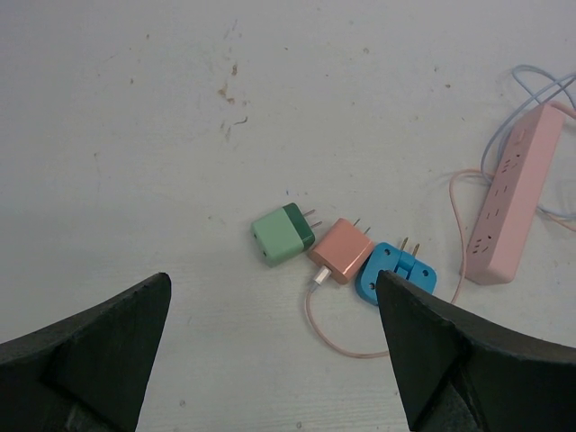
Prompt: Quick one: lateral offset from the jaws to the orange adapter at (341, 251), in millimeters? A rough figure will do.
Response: 50 to the right

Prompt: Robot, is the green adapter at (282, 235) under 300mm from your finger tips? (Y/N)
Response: Y

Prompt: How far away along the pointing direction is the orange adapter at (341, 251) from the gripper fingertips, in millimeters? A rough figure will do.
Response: 99

